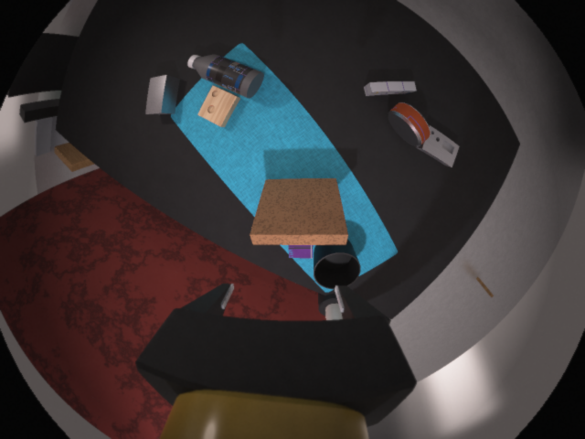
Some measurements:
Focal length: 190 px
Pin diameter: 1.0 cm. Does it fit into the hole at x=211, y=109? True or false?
true
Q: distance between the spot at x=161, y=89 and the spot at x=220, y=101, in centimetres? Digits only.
14.1
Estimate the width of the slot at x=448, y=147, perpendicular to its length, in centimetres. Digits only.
1.8
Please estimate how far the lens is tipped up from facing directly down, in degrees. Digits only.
25
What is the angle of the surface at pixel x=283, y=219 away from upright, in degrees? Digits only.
19
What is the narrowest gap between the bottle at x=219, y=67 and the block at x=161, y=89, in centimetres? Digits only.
4.4
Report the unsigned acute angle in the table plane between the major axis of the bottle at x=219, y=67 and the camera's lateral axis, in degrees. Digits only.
31
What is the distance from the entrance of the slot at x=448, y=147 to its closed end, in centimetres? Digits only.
0.9
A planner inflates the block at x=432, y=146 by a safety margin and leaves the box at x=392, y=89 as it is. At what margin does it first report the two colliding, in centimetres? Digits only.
7.4
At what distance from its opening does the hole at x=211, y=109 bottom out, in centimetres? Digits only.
0.5
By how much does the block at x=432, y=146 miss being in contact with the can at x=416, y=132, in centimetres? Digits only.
1.1
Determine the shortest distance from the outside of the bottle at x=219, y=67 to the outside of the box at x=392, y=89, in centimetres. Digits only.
19.0
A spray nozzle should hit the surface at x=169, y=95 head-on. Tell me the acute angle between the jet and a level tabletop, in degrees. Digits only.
0
